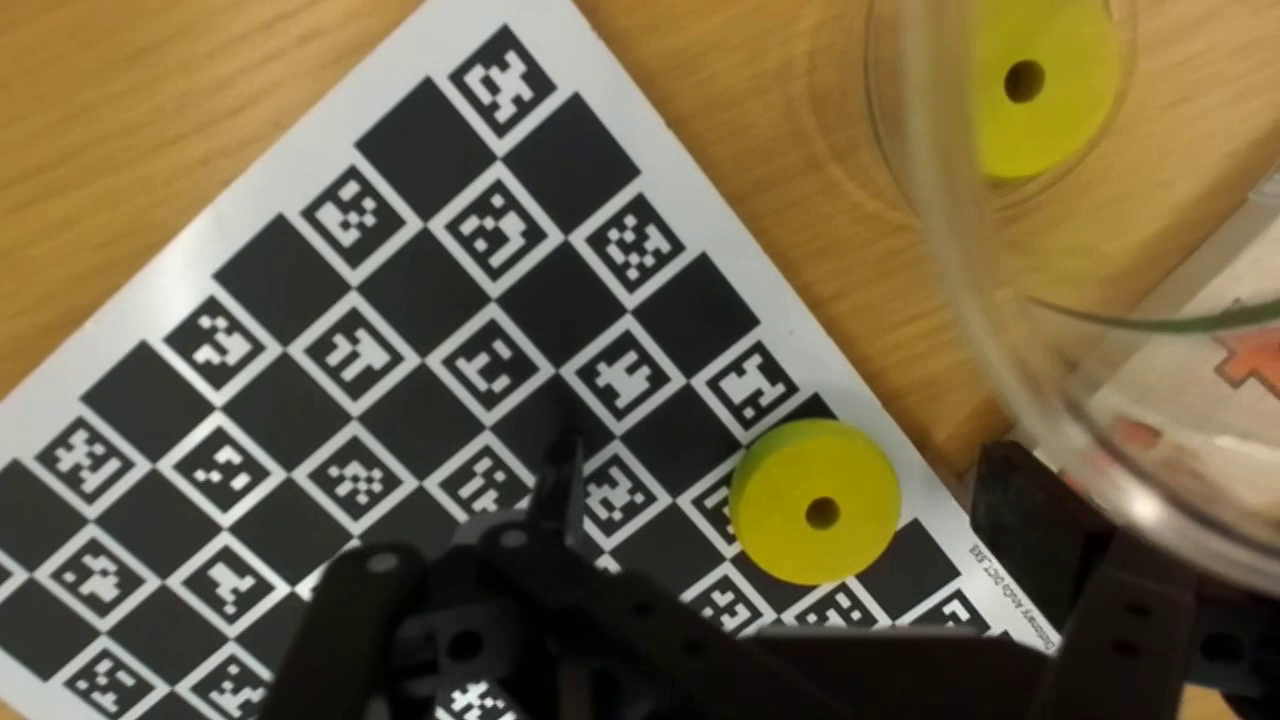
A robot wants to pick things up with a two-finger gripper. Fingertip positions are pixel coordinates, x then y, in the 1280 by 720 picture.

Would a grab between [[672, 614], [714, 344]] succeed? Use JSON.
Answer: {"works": false, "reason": "misses"}

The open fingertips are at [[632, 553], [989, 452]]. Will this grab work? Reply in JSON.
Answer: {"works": true}

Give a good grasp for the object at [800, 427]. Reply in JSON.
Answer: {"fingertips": [[693, 556], [925, 424]]}

